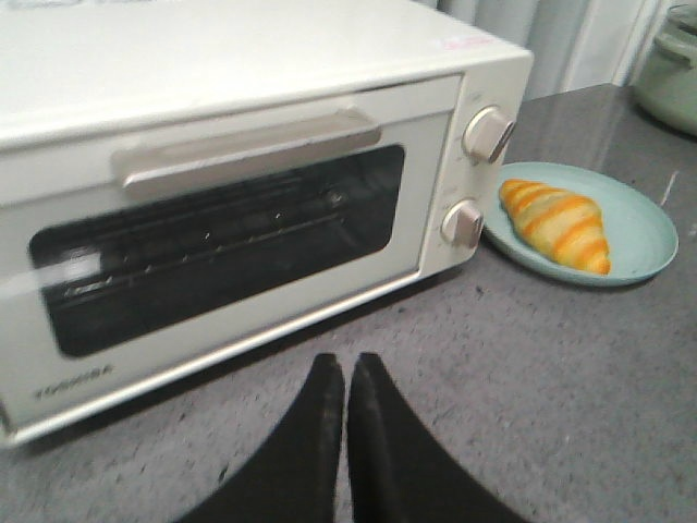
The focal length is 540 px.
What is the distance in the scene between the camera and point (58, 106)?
0.780ft

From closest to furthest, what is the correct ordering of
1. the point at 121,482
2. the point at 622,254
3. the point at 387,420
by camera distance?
the point at 387,420 → the point at 121,482 → the point at 622,254

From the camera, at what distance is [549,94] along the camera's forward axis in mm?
894

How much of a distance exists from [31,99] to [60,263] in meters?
0.078

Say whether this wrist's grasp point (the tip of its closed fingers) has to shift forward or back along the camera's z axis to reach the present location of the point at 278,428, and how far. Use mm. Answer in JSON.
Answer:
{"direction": "back", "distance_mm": 34}

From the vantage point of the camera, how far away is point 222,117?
0.854 ft

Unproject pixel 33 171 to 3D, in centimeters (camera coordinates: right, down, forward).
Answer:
(-13.6, -2.9, 23.4)

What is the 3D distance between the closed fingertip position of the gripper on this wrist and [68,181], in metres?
0.187

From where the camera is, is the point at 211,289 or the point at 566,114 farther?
the point at 566,114

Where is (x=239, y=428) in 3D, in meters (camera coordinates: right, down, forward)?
(-0.071, 0.122, 0.350)

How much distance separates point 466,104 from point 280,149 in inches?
5.76

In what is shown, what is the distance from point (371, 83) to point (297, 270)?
0.432ft

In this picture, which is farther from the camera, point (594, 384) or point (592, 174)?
point (592, 174)

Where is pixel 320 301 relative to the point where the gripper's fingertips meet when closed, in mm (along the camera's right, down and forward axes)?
(-20, 11, 267)

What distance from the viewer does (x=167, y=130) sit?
25.0cm

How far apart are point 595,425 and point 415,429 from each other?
34.9 centimetres

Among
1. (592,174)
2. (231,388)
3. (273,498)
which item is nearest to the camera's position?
(273,498)

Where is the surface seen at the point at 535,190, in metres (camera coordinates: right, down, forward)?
(0.191, -0.051, 0.554)

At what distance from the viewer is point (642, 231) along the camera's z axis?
562 mm

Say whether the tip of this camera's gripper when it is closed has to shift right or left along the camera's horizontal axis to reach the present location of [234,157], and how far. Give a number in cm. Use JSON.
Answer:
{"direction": "left", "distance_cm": 5.3}

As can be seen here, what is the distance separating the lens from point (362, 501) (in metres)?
0.084

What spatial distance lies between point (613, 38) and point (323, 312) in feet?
2.582

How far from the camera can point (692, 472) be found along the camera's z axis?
353 millimetres

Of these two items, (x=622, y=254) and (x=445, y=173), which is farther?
(x=622, y=254)

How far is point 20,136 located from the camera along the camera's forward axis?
22.2 cm

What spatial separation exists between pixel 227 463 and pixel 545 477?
0.652 ft

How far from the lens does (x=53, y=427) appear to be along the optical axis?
30.2 cm
